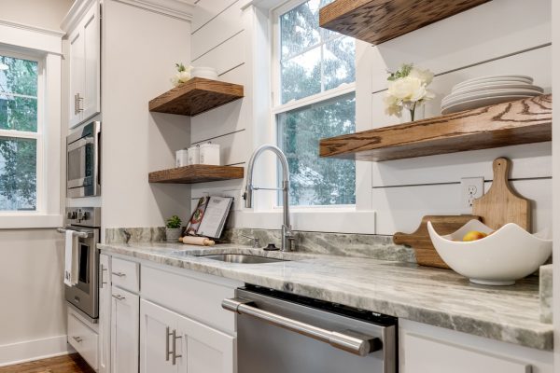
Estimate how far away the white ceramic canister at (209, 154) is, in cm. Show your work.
Endpoints: (209, 142), (209, 165)
Physical size ~ 12.8 cm
Apparent size = 165 - 142 = 23 px
Focal length ~ 460 px
Depth = focal length * physical size / apparent size = 460 * 12.8 / 23 = 256.0 cm
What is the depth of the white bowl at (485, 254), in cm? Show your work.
Endpoints: (430, 239), (552, 252)
Physical size ~ 28.1 cm
Apparent size = sqrt((552 - 430)**2 + (252 - 239)**2) = 123 px
Depth = focal length * physical size / apparent size = 460 * 28.1 / 123 = 105.1 cm
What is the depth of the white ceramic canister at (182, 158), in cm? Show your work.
Endpoints: (181, 149), (181, 167)
Physical size ~ 10.8 cm
Apparent size = 167 - 149 = 18 px
Depth = focal length * physical size / apparent size = 460 * 10.8 / 18 = 276.0 cm
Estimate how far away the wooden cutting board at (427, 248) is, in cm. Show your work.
Endpoints: (393, 241), (480, 219)
Physical size ~ 29.7 cm
Apparent size = sqrt((480 - 393)**2 + (241 - 219)**2) = 90 px
Depth = focal length * physical size / apparent size = 460 * 29.7 / 90 = 151.8 cm
